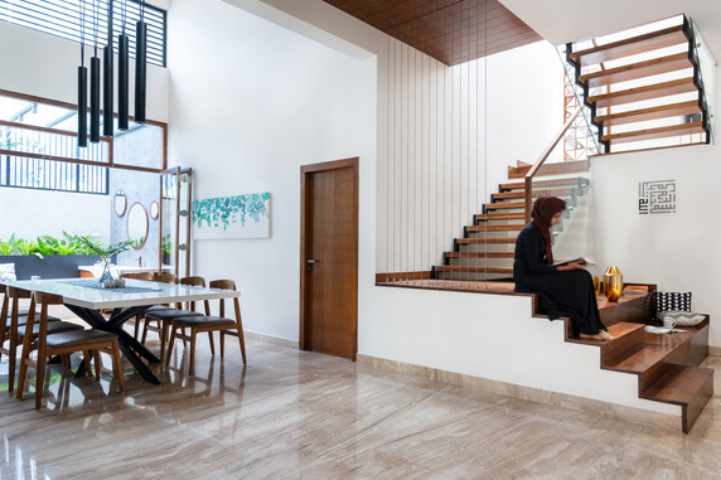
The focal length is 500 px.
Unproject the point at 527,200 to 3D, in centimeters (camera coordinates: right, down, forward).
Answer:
(156, -36, 461)

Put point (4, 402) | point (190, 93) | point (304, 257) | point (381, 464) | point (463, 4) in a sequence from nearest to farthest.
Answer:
point (381, 464)
point (4, 402)
point (463, 4)
point (304, 257)
point (190, 93)

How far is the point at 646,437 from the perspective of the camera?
306 cm

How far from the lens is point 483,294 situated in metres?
4.28

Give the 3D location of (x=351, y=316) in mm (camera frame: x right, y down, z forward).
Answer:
(-98, 838, 5449)

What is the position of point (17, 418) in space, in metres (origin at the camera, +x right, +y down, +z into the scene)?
(-2.34, 1.22, 3.52)

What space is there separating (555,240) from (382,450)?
139 inches

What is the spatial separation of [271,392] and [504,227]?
3.55 meters

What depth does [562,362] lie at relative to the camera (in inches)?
148

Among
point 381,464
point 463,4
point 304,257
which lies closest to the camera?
point 381,464

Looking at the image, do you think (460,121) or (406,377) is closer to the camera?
(406,377)

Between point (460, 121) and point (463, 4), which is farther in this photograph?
point (460, 121)

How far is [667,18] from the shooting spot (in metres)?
4.55

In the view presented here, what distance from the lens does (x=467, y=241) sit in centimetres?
632

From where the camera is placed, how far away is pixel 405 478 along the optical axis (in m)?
2.55

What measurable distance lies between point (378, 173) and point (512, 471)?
11.0 feet

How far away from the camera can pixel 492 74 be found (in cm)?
696

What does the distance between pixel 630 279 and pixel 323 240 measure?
12.4 feet

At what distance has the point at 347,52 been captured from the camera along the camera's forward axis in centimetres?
532

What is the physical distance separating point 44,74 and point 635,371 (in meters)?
8.32

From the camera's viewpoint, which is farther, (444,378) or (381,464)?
(444,378)

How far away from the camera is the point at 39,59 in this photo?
7479 mm

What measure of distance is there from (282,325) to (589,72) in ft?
15.0
